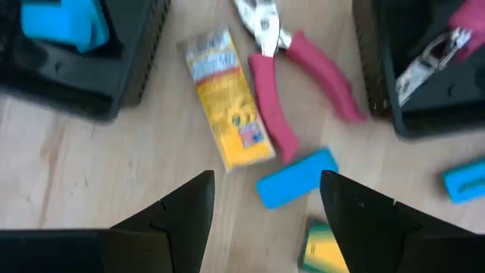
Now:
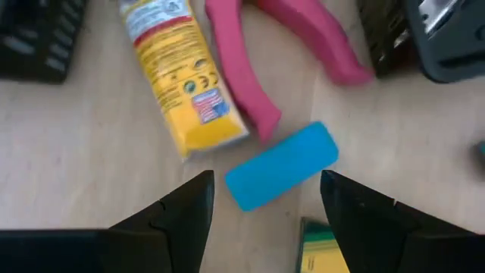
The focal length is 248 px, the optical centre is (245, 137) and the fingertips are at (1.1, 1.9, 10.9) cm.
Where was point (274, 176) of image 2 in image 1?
[292, 187]
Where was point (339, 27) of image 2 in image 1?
[345, 81]
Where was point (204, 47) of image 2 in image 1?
[247, 90]
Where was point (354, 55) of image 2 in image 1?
[355, 103]
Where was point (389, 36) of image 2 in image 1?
[380, 95]
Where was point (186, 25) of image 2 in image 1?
[235, 74]
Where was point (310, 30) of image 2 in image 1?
[325, 81]
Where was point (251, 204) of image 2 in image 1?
[274, 204]
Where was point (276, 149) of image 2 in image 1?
[295, 167]
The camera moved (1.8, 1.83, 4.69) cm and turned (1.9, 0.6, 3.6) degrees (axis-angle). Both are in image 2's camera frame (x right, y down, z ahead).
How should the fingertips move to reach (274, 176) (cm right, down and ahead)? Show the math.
Match in image 1: (292, 187)
Lens distortion: small
With the camera's turn undone = (292, 187) rotated by (-1.9, -0.6, -3.6) degrees = (293, 193)
Shift in x = 293 - 274 = 19 px
Pixels from centre = 293 - 245 = 48 px
Depth = (focal length × move right - pixels from centre × move ahead) / shift = (248 × 1.8 - 48 × 4.69) / 19 = (446.4 - 225.12) / 19 = 221.28 / 19 = 11.6 cm
Right of the camera = (x - centre x) × depth / focal length = (274 - 245) × 11.6 / 248 = 1.4 cm
Down from the camera = (y - centre y) × depth / focal length = (176 - 137) × 11.6 / 248 = 1.8 cm
From the fingertips = (right, down, depth) - fingertips = (1.4, 1.8, 11.6) - (1.1, 1.9, 10.9) = (0.3, -0.1, 0.7) cm
Would closing now pinch that exact spot? maybe
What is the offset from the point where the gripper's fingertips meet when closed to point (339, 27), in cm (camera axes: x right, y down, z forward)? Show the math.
Match in image 1: (345, 81)
Lens distortion: small
With the camera's turn undone = (345, 81) rotated by (-1.9, -0.6, -3.6) degrees = (338, 84)
Shift in y = 84 - 27 = 57 px
Pixels from centre = 84 - 137 = -53 px
Depth = (focal length × move down - pixels from centre × move ahead) / shift = (248 × 1.83 - (-53) × 4.69) / 57 = (453.84 - (-248.57)) / 57 = 702.41 / 57 = 12.3 cm
Right of the camera = (x - centre x) × depth / focal length = (339 - 245) × 12.3 / 248 = 4.7 cm
Down from the camera = (y - centre y) × depth / focal length = (27 - 137) × 12.3 / 248 = -5.5 cm
From the fingertips = (right, down, depth) - fingertips = (4.7, -5.5, 12.3) - (1.1, 1.9, 10.9) = (3.6, -7.4, 1.4) cm
Would closing now pinch that exact spot? no
